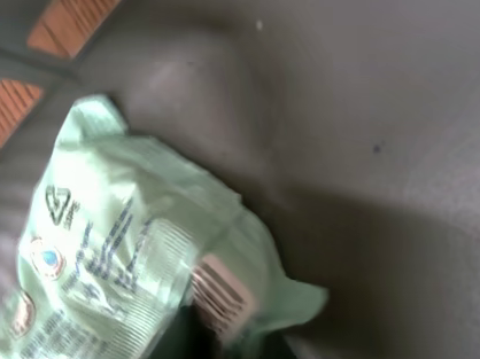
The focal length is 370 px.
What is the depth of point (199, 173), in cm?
9.8
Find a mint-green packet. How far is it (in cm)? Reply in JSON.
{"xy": [145, 242], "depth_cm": 8.7}
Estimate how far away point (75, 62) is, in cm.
8.8
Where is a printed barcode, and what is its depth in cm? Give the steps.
Location: (224, 299)
Edge pixels: (193, 273), (243, 323)
Size in the image = sqrt((243 - 193)**2 + (323 - 273)**2) = 71 px
True size ~ 1.5 cm
Distance = focal length * true size / size in the image = 370 * 1.5 / 71 = 7.8 cm
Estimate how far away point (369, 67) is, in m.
0.082
